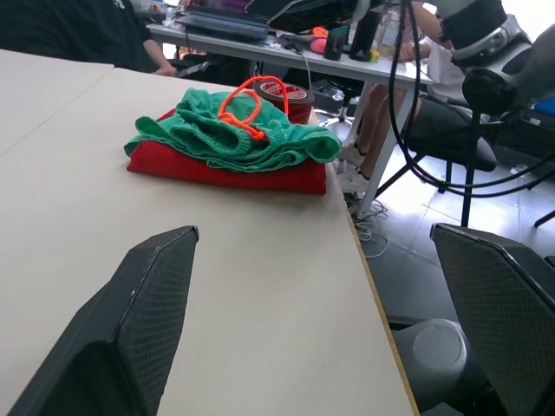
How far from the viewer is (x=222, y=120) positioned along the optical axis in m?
0.38

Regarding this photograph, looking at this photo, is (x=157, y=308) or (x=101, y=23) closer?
(x=157, y=308)

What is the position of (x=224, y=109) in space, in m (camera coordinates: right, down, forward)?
(-0.066, -0.125, 0.433)

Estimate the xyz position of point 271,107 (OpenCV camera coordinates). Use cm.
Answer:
(-0.6, -14.3, 48.9)

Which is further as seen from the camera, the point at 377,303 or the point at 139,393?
the point at 377,303

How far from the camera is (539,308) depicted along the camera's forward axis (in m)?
0.06

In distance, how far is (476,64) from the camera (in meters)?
0.35

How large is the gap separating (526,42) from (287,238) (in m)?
0.31

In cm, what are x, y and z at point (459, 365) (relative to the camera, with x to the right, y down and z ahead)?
(19.6, 16.9, 35.6)

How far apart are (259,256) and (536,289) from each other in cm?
24.5

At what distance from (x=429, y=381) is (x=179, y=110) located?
0.42 meters

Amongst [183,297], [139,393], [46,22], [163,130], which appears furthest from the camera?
[46,22]

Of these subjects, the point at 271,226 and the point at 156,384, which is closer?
the point at 156,384

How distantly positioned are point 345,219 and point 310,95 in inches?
10.57

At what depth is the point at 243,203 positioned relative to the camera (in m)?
0.36

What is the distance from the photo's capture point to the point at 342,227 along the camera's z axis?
1.160 feet

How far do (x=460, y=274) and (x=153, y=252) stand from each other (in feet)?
0.25

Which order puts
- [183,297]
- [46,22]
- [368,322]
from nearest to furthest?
[183,297]
[368,322]
[46,22]

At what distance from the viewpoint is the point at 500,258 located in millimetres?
71

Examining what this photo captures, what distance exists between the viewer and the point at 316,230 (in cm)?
34.3

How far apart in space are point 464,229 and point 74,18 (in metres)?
1.08

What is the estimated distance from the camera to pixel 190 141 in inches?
14.44

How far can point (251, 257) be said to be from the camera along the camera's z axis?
0.966 feet
